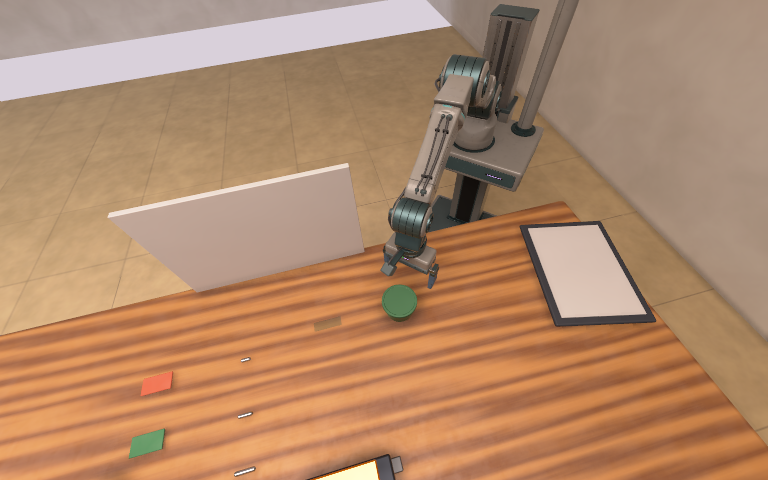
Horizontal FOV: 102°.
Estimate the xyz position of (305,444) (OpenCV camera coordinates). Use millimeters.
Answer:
(-175, 457, 694)

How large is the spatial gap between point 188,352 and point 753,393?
234.0 cm

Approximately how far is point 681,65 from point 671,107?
207 mm

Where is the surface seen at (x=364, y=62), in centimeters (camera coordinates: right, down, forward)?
(-22.2, -201.8, 353.1)

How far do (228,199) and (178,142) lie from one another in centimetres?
272.0

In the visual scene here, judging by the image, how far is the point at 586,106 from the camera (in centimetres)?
228.1

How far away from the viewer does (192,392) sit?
2.526ft

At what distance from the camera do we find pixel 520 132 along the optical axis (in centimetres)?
116.7

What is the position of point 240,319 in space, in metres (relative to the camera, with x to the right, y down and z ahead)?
(-0.405, 0.224, 0.877)

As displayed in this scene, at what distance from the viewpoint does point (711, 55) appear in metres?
1.510

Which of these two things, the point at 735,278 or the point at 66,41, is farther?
the point at 66,41

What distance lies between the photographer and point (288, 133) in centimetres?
280.6

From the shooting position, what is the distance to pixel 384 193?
2303 mm

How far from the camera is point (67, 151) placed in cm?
281.9

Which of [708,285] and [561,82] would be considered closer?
[708,285]

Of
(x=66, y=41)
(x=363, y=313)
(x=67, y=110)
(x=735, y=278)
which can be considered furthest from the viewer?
(x=66, y=41)

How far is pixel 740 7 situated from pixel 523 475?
83.38 inches

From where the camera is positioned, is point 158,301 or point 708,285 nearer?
point 158,301

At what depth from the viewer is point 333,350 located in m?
0.813

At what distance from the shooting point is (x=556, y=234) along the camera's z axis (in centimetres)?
97.3

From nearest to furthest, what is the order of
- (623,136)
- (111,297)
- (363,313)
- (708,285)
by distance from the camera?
(363,313) < (708,285) < (111,297) < (623,136)

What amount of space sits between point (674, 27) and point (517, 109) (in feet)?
4.100

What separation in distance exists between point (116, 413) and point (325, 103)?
2.915 metres
